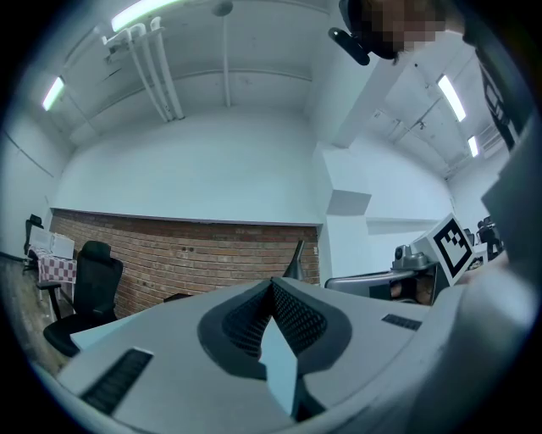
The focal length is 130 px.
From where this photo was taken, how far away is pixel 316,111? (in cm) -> Depth: 124.0 cm.
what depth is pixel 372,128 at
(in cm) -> Close to 162.8 cm.
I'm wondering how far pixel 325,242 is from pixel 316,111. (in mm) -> Around 1504 mm.
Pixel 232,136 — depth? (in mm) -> The camera is 1176 mm from pixel 232,136.
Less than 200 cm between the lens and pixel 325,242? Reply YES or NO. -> YES
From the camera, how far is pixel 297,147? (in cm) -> About 123.1 cm from the camera.
